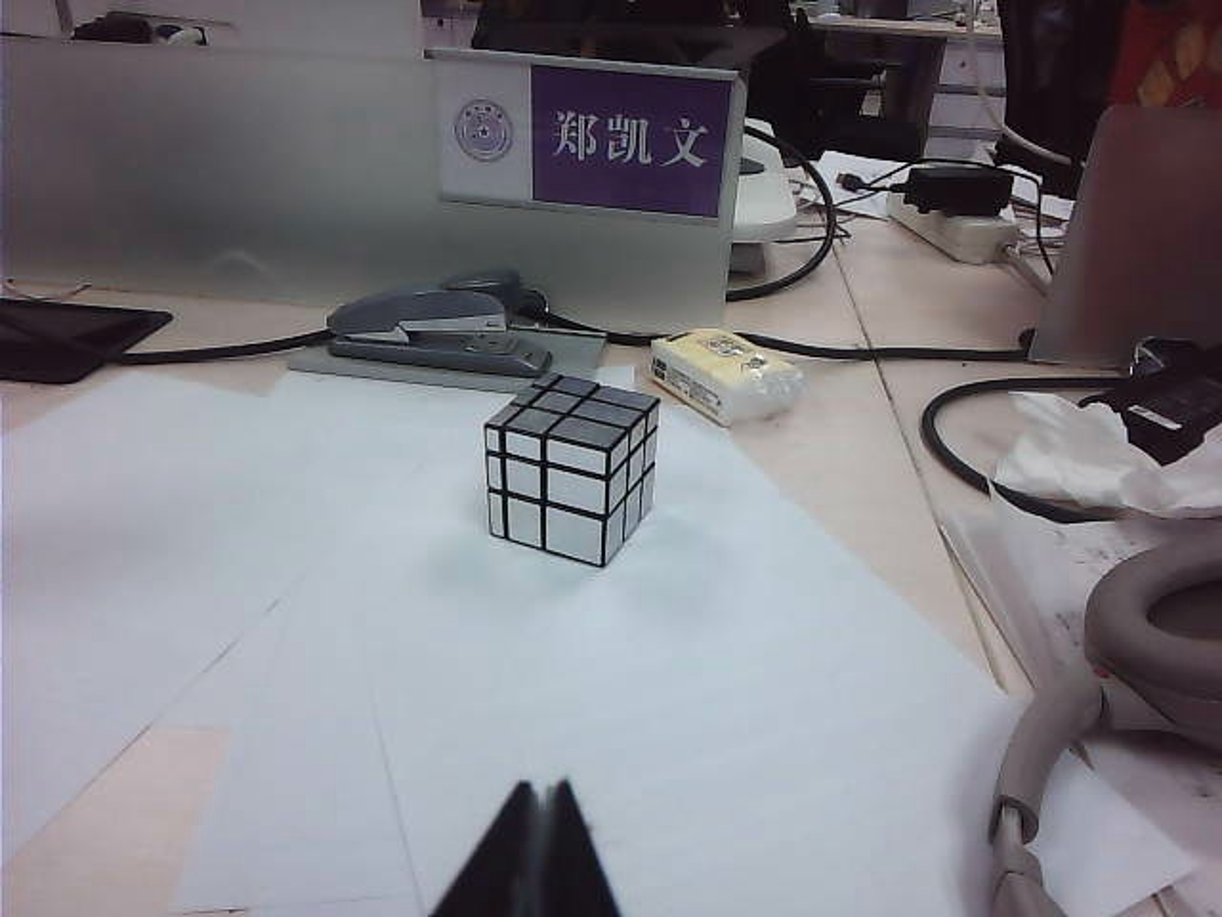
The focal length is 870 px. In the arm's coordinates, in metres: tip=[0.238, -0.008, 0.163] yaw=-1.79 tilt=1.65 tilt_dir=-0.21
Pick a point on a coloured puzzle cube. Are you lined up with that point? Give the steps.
Coloured puzzle cube: at (569, 444)
Spot straight below the gripper: below the image
Offset right in the image ≈ -0.016 m
Offset up in the image ≈ 0.245 m
Image right, in the arm's axes = (cos(yaw), sin(yaw)) = (cos(-1.79), sin(-1.79)) = (-0.217, -0.976)
Image up, in the arm's axes = (-sin(yaw), cos(yaw)) = (0.976, -0.217)
Move = offset right × image right + offset up × image up = -0.016 × (-0.217, -0.976) + 0.245 × (0.976, -0.217) = (0.243, -0.038) m
Goal = tip + move = (0.238, -0.008) + (0.243, -0.038) = (0.481, -0.046) m
Length of the move = √(0.243² + (-0.038)²) = 0.246 m
Lined up (within 0.02 m)? 0.246 ≥ 0.02, so no
